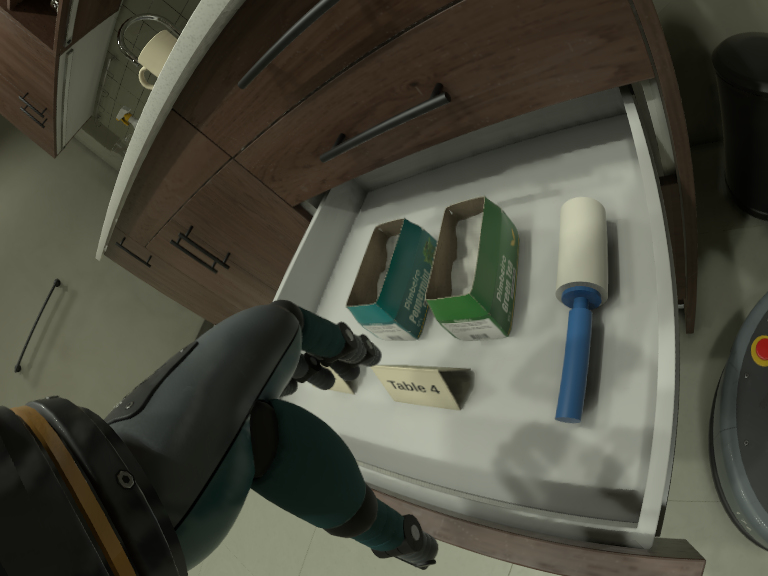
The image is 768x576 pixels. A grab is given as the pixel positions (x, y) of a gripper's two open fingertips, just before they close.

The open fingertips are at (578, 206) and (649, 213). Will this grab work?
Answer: No

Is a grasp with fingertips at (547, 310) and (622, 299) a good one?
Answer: Yes

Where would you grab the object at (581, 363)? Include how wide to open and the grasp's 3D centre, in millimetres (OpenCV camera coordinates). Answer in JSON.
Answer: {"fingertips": [[547, 280], [625, 297]], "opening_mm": 84, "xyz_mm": [187, 0, 312]}

